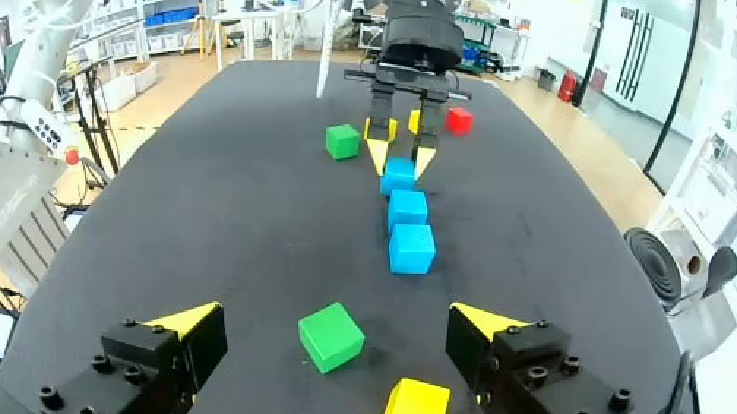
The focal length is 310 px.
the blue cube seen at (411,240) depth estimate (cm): 23.6
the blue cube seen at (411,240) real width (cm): 3.5
